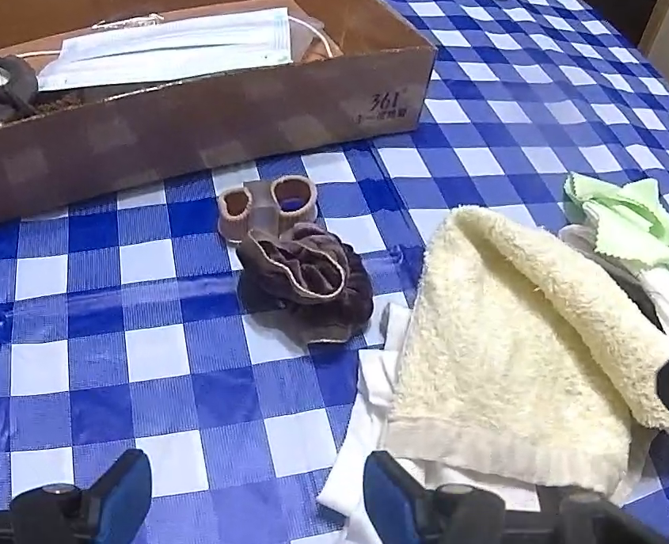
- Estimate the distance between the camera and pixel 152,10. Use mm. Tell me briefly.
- Pixel 152,10 lies at roughly 442 mm from the camera.
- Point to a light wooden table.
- This photo doesn't show any light wooden table.
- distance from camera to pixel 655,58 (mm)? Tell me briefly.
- From the lens, pixel 655,58 is about 1957 mm away.
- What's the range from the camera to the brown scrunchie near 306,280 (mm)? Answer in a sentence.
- The camera sees the brown scrunchie near 306,280 at a depth of 257 mm.
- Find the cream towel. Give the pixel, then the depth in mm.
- 512,340, 239 mm
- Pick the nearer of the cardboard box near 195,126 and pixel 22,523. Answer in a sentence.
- Between the cardboard box near 195,126 and pixel 22,523, the one more in the foreground is pixel 22,523.
